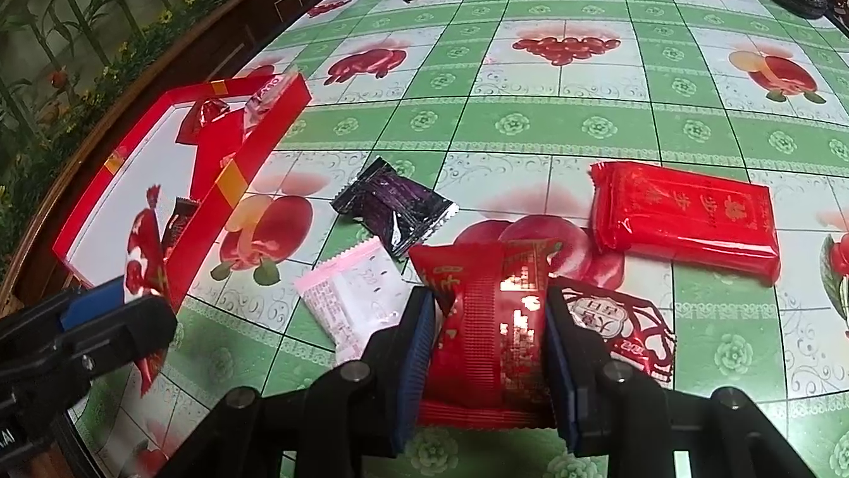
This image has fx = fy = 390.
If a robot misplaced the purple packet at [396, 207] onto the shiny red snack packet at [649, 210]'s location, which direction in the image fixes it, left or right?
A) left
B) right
A
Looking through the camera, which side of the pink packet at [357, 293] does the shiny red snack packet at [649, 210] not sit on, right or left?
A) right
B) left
B
